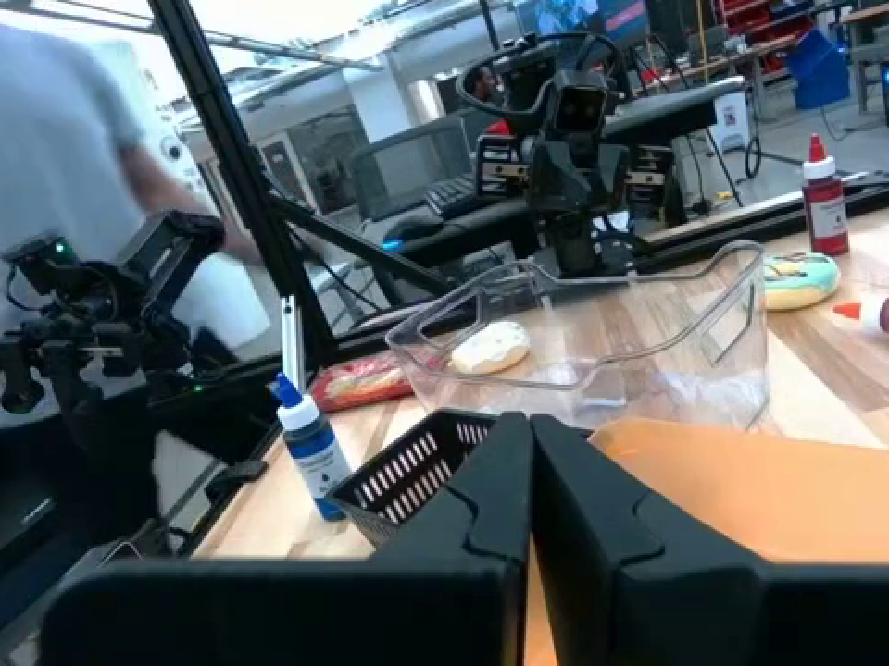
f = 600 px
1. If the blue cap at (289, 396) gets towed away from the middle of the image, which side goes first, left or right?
left
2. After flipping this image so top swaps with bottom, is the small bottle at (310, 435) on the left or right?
left
